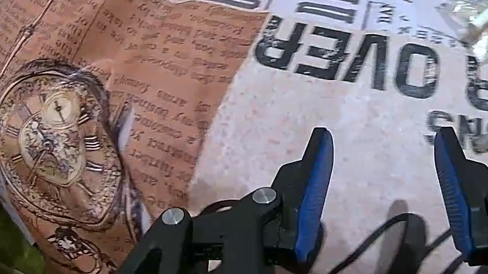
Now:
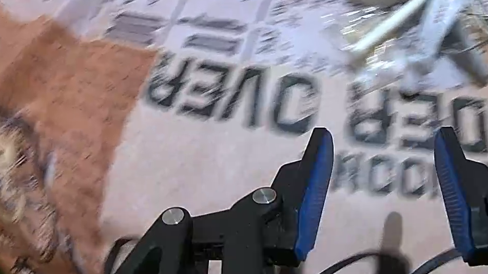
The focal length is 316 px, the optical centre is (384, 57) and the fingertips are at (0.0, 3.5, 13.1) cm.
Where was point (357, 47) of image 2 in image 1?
[476, 23]
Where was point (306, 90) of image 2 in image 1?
[427, 58]
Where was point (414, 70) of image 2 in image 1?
out of view
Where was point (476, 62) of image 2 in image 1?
out of view
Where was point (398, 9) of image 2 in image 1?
out of view
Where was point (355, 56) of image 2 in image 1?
[472, 31]
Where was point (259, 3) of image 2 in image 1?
out of view
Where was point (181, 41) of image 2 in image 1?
[291, 7]
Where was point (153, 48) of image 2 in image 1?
[260, 11]
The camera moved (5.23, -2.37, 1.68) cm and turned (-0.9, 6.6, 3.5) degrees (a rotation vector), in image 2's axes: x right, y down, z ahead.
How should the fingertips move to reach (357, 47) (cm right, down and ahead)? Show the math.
Match in image 1: (476, 23)
Lens distortion: small
With the camera's turn undone = (476, 23) rotated by (0.9, -6.6, -3.5) degrees = (435, 15)
Disparity in x = 435 − 357 = 78 px
Pixels from centre = 435 − 384 = 51 px
Depth = (focal length × move right − pixels from centre × move ahead) ÷ disparity = (316 × 5.23 − 51 × 1.68) ÷ 78 = (1652.68 − 85.68) ÷ 78 = 1567 ÷ 78 = 20.1 cm
Right of the camera = (x − centre x) × depth ÷ focal length = (357 − 384) × 20.1 ÷ 316 = -1.7 cm
Down from the camera = (y − centre y) × depth ÷ focal length = (47 − 57) × 20.1 ÷ 316 = -0.6 cm
Offset = (right, down, depth) − fingertips = (-1.7, -0.6, 20.1) − (0.0, 3.5, 13.1) = (-1.7, -4.1, 7.0) cm
Between the fingers? no
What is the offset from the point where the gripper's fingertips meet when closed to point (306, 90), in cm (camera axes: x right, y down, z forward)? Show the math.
Match in image 1: (427, 58)
Lens distortion: small
With the camera's turn undone = (427, 58) rotated by (0.9, -6.6, -3.5) degrees = (390, 52)
Disparity in x = 390 − 306 = 84 px
Pixels from centre = 390 − 384 = 6 px
Depth = (focal length × move right − pixels from centre × move ahead) ÷ disparity = (316 × 5.23 − 6 × 1.68) ÷ 84 = (1652.68 − 10.08) ÷ 84 = 1642.6 ÷ 84 = 19.6 cm
Right of the camera ≈ -5.0 cm
Down from the camera ≈ 2.1 cm
Offset = (right, down, depth) − fingertips = (-5.0, 2.1, 19.6) − (0.0, 3.5, 13.1) = (-5.0, -1.4, 6.5) cm
Between the fingers? no
